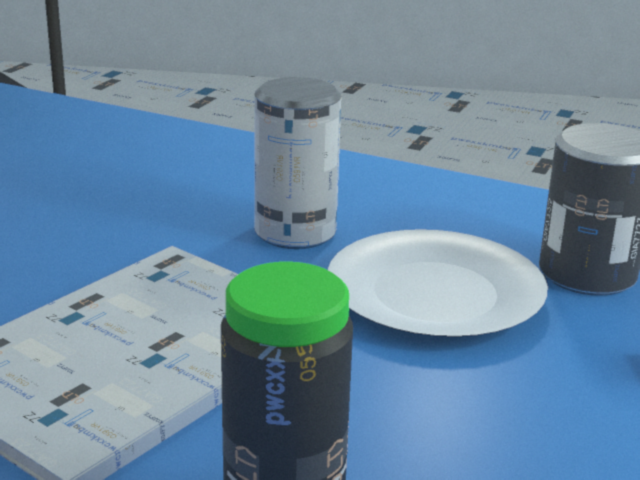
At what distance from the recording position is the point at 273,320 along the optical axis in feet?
1.516

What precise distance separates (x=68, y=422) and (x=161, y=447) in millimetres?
55

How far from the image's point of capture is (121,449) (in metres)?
0.581

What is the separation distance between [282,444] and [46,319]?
27.2 centimetres

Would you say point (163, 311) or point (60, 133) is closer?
point (163, 311)

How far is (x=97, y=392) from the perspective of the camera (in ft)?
2.058

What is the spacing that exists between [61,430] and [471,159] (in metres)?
2.320

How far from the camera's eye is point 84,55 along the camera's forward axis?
11.306ft

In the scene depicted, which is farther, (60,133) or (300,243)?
(60,133)

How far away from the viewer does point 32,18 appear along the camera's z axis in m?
3.409

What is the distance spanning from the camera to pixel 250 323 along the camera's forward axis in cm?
46.7

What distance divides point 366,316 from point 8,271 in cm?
27.4

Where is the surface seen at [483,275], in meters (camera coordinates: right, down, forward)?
(0.122, 0.027, 0.789)

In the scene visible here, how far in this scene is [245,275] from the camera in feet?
1.627

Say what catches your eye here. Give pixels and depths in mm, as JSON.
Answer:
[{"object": "plate", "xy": [439, 282], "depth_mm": 778}]

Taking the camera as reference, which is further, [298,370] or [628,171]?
[628,171]

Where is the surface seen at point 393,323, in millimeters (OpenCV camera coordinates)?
(49, 56, 705)

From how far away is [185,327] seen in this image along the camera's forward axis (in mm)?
696
